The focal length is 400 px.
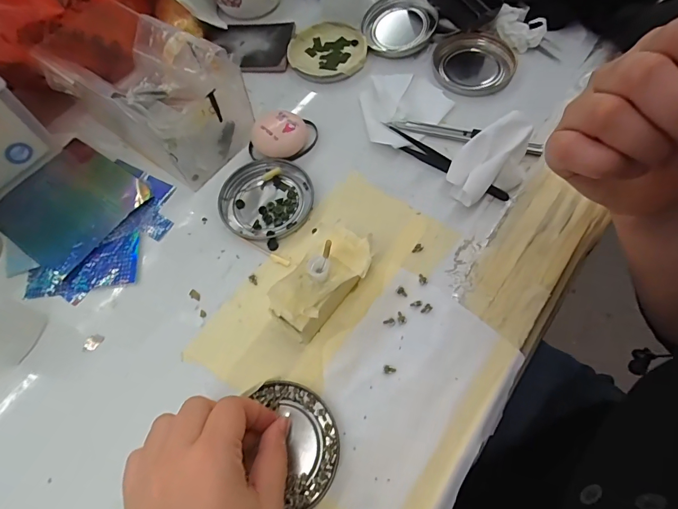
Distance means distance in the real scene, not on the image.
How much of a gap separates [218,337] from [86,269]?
0.132 metres

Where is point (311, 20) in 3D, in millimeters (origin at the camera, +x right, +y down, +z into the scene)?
(-32, -272, 470)

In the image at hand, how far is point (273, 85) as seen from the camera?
1.337 ft

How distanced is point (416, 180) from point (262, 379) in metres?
0.204

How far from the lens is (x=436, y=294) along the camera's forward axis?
30.0 cm

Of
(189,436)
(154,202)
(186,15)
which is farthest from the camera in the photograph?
(186,15)

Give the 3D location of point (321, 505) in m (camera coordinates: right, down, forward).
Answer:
(-0.010, 0.151, 0.243)

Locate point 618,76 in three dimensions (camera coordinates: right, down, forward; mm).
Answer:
(117, -75, 170)

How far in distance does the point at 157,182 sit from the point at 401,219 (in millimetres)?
222

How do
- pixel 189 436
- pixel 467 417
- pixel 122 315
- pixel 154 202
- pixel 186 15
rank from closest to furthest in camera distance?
pixel 189 436, pixel 467 417, pixel 122 315, pixel 154 202, pixel 186 15

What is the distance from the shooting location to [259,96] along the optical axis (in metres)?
0.405

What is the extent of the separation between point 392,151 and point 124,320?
26.0 cm

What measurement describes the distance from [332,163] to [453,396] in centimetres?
21.3

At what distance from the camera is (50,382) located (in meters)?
0.294

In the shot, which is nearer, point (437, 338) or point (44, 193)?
point (437, 338)

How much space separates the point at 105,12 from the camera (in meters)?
0.383

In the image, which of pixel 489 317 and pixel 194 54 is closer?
pixel 489 317

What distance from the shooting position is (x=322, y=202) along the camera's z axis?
34.5 centimetres

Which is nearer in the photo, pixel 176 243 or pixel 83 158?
pixel 176 243

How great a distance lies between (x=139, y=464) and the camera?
0.220 metres

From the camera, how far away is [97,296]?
32.2 cm

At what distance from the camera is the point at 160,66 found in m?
0.372

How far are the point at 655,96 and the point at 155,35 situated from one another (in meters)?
0.368
